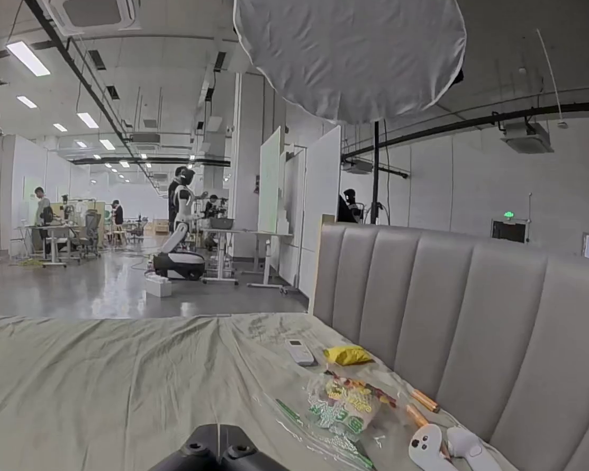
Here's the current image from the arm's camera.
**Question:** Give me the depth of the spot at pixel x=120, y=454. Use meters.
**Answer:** 0.29

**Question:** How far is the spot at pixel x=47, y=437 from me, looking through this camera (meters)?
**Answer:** 0.27

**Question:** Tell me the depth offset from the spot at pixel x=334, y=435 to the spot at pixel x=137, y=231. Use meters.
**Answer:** 5.81

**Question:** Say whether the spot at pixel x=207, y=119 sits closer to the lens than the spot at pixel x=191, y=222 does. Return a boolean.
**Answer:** False

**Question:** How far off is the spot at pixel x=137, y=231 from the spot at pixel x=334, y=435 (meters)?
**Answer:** 6.86

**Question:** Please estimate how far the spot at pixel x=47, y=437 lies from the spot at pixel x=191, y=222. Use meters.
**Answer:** 3.83

